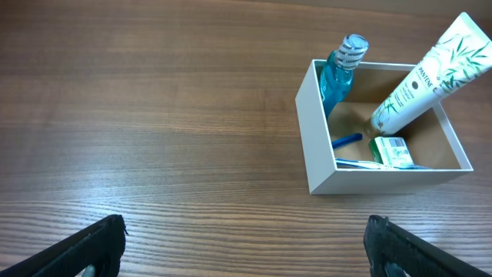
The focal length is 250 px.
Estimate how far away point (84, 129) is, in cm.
40.1
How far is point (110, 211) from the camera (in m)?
0.346
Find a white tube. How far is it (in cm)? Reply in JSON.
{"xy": [457, 61], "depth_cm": 29.4}
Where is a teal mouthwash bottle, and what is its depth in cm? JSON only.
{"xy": [344, 60], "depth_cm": 31.4}
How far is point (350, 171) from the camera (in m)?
0.300
